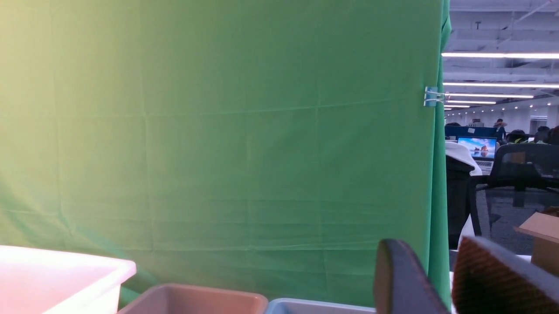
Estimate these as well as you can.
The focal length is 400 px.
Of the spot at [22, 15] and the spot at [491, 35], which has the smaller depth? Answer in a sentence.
The spot at [22, 15] is closest.
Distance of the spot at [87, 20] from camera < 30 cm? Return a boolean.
false
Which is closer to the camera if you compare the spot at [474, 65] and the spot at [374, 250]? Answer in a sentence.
I'd say the spot at [374, 250].
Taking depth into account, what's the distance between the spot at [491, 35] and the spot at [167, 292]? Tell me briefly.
Close to 569.7 cm.
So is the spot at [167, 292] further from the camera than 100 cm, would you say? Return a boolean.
false
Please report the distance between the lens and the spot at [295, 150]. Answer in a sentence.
That's 67.8 cm.
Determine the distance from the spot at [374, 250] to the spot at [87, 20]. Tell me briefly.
About 64.4 cm apart.
